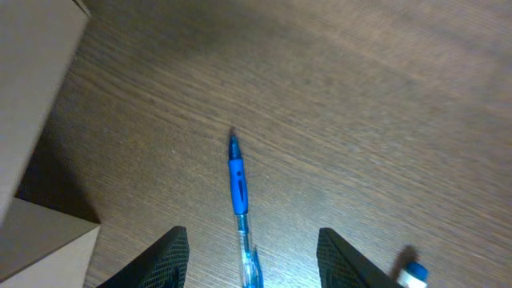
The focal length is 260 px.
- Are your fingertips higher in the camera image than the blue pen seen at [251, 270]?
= yes
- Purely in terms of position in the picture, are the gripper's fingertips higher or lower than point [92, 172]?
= lower
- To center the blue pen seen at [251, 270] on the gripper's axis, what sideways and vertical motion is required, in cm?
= left: 0.2, down: 10.3
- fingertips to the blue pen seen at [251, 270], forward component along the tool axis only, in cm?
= 7.0
